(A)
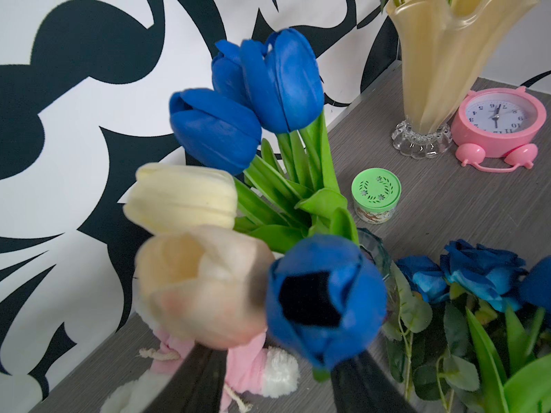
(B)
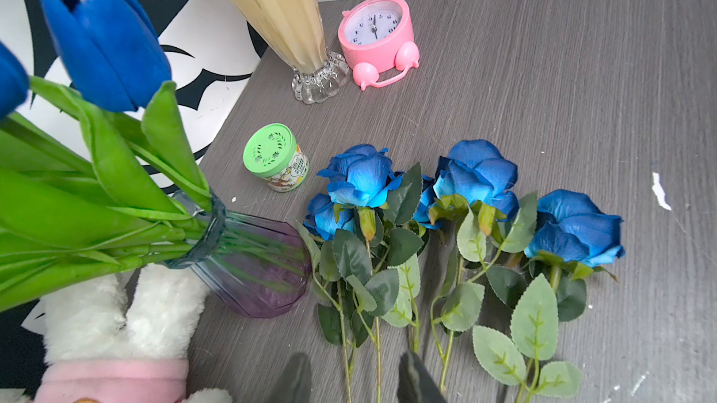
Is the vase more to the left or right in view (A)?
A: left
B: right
B
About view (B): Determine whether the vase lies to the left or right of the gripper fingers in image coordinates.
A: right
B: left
B
